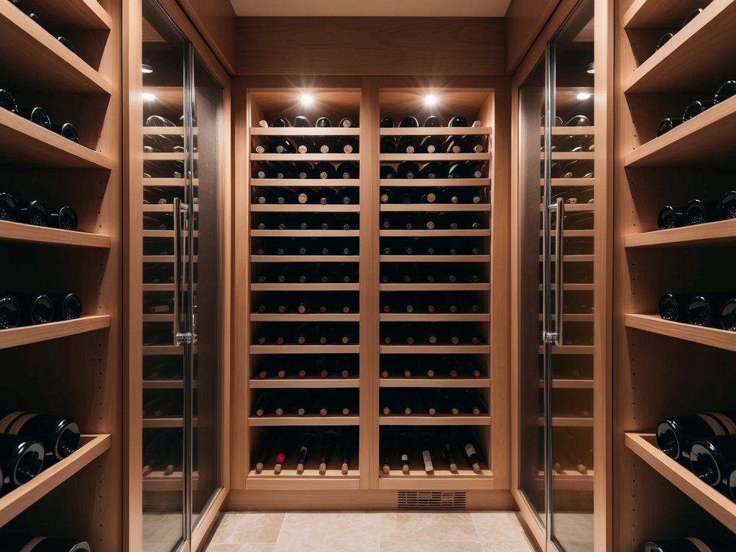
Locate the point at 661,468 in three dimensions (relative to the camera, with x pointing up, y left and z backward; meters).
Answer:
(-0.51, -0.77, -1.23)

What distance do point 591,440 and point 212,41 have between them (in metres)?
2.31

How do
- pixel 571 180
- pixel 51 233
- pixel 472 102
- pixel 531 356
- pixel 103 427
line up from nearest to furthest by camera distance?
pixel 51 233 < pixel 103 427 < pixel 571 180 < pixel 531 356 < pixel 472 102

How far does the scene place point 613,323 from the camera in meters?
1.46

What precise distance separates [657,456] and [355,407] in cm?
171

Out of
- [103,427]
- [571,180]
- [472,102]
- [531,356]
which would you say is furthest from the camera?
[472,102]

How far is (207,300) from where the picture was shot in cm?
224

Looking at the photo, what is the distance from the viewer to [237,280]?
260cm

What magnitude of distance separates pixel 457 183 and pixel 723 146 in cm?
146

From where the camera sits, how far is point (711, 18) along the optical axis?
1039 millimetres

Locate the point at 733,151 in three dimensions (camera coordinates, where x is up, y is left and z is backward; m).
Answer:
(0.34, -0.99, -1.27)

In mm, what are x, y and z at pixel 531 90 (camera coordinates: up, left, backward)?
(933, -821, -2339)

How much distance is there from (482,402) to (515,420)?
0.81 ft

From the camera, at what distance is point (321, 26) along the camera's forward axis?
2.59 m

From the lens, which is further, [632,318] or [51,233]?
[632,318]

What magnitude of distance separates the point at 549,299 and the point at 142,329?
1.61 m

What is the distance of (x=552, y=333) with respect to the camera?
198cm

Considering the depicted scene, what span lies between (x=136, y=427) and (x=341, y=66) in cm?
208

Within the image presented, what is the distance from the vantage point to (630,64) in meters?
1.43

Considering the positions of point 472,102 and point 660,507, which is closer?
point 660,507

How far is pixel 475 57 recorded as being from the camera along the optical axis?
2.61m

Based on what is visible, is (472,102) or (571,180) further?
(472,102)

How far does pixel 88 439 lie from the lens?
134 centimetres
